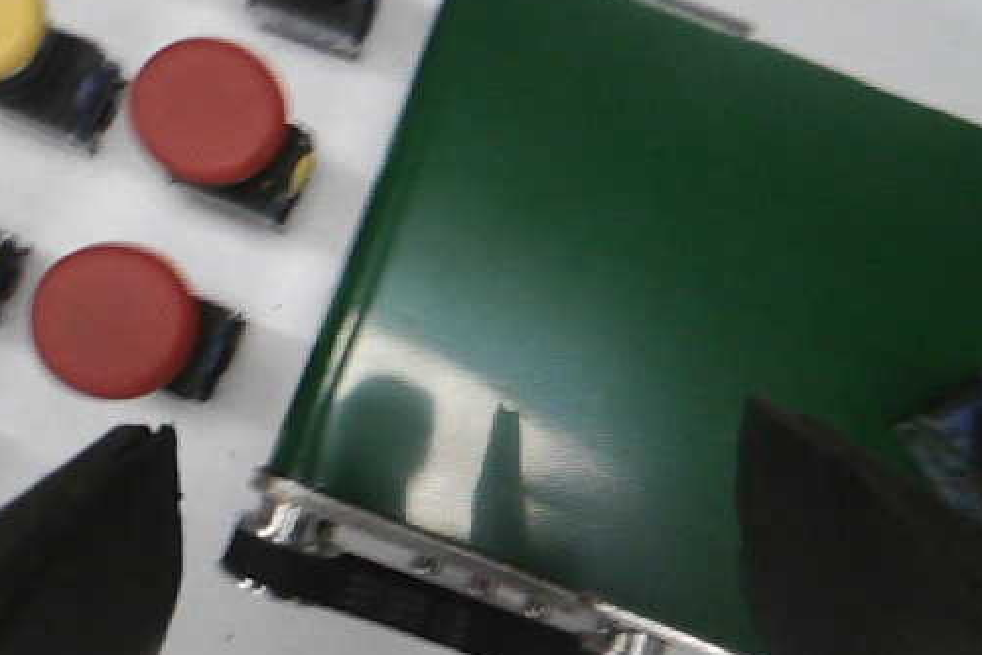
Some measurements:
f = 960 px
- Given a maximum jaw aperture of 0.8 inches, is the dark red button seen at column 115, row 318 too wide to be grasped between the jaws? (Y/N)
- Y
- Should the dark red button go left or right if it is to be horizontally centred in this photo?
- right
